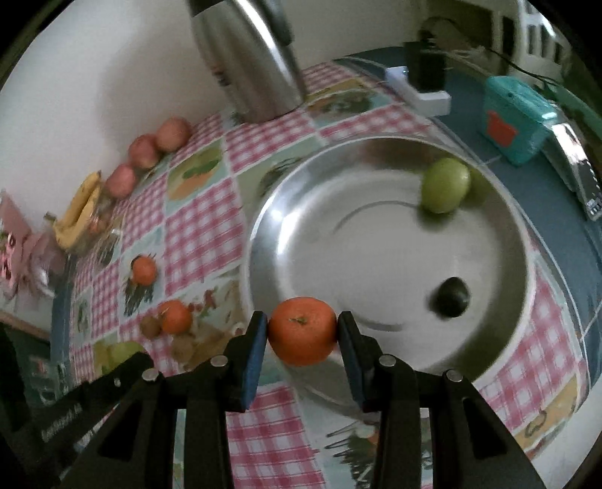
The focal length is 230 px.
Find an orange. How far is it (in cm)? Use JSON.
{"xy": [303, 334], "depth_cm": 10.8}
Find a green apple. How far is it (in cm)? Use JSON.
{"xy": [445, 184], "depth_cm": 15.0}
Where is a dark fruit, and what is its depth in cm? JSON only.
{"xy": [451, 296], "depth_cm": 13.2}
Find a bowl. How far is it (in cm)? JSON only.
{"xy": [263, 225], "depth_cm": 19.4}
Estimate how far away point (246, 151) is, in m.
0.288
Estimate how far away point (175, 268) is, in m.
0.249
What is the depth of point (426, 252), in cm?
16.9
